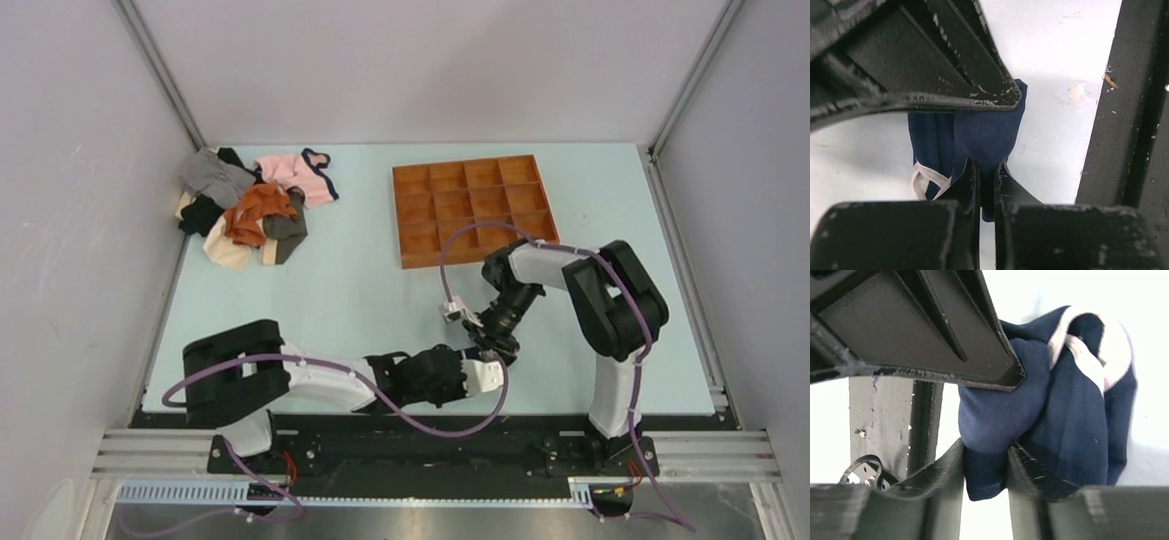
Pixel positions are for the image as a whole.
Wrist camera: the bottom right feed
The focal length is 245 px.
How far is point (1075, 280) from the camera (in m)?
0.120
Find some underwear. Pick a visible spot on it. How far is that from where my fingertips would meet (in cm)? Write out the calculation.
Where the fingertips would meet: pixel (985, 443), depth ≈ 14.9 cm
Underwear: pixel (1078, 421), depth ≈ 11.2 cm
Forward = object depth − fingertip depth = 11.2 − 14.9 = -3.7 cm
Right of the fingertips ≈ 4.3 cm
Down from the fingertips ≈ -1.4 cm
Straight-line distance = √(forward² + right² + down²) = √((-3.7)² + 4.3² + (-1.4)²) = 5.8 cm
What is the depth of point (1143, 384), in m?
0.109
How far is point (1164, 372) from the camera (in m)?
0.104
